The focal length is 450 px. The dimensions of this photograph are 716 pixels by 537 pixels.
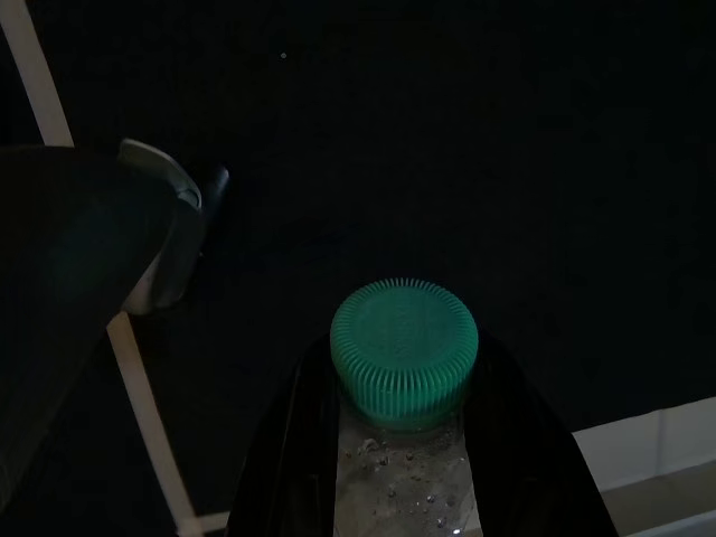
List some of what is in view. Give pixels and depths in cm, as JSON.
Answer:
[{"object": "bottle", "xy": [406, 368], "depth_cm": 7.7}]

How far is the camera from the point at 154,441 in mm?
658

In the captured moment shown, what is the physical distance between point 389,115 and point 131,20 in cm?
31.5

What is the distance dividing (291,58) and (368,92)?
0.331 ft

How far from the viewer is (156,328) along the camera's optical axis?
609 mm

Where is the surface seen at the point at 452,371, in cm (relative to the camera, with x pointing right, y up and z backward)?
(1.6, -1.9, -7.8)

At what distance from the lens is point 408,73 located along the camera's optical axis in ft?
1.854

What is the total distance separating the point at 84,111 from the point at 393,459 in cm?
57.8

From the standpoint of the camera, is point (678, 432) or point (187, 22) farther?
point (678, 432)

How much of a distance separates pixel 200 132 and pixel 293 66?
0.450 feet

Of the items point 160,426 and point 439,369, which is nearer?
point 439,369

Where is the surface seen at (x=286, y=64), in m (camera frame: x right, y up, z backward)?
(-0.085, 0.237, -0.539)

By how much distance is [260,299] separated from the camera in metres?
0.623

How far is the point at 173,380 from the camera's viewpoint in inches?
24.90

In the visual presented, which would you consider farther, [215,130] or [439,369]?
[215,130]

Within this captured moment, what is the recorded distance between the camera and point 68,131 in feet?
1.717

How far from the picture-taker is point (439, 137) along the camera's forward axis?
599 mm

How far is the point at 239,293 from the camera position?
2.026 feet
